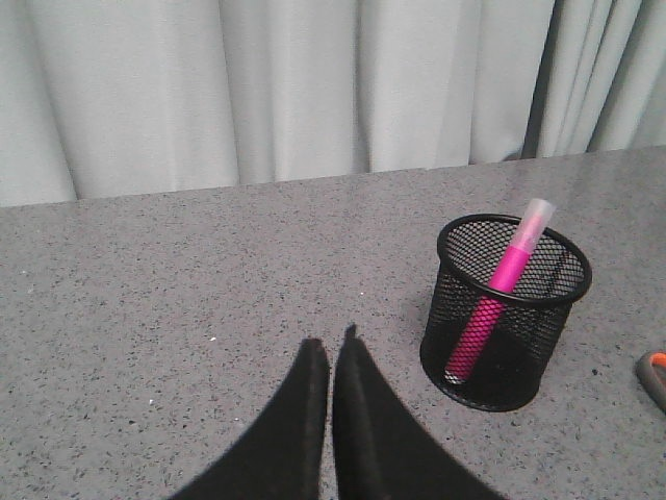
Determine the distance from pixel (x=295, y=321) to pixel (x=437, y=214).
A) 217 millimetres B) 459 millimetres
A)
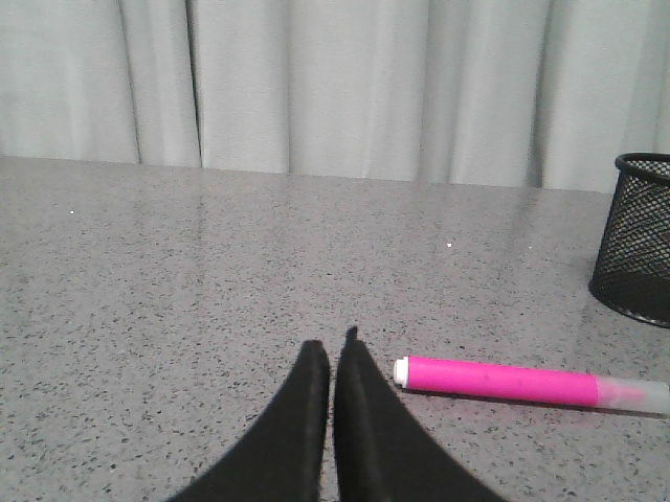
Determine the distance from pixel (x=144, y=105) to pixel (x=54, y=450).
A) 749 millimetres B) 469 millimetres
B)
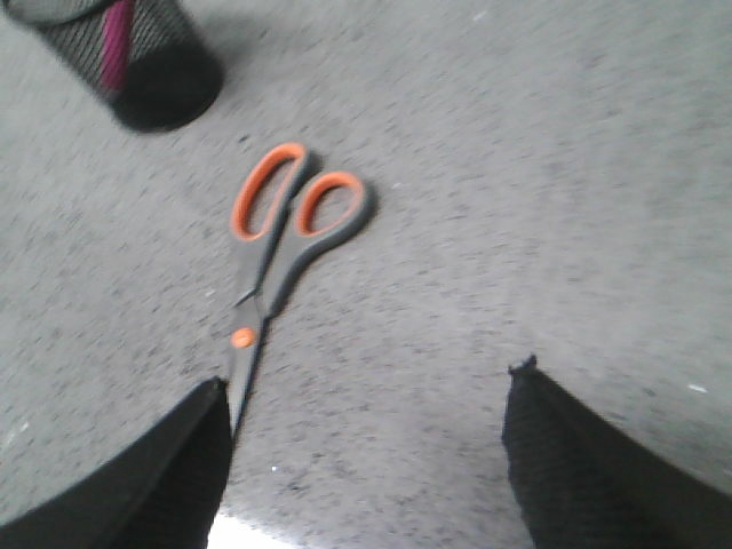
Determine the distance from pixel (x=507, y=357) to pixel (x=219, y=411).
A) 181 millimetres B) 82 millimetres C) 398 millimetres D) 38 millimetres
A)
